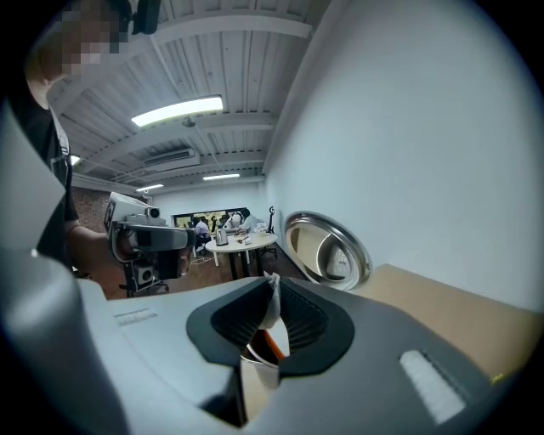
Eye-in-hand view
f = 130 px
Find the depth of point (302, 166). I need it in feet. Point (302, 166) appears at a camera distance of 5.2 ft.
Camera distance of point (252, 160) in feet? Looking through the camera, point (252, 160) is about 11.6 ft away.
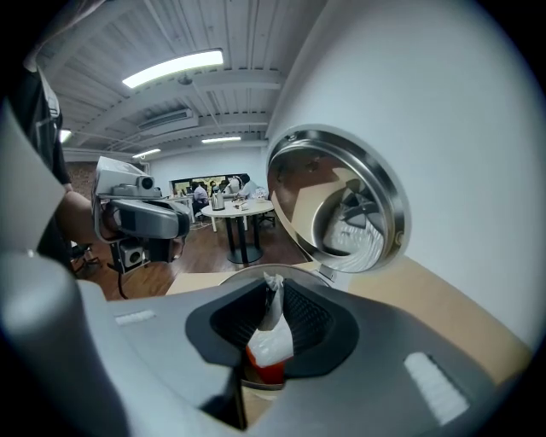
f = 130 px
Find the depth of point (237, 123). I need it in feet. Point (237, 123) appears at a camera distance of 9.5 ft.
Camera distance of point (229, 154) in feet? Looking through the camera, point (229, 154) is about 13.9 ft away.
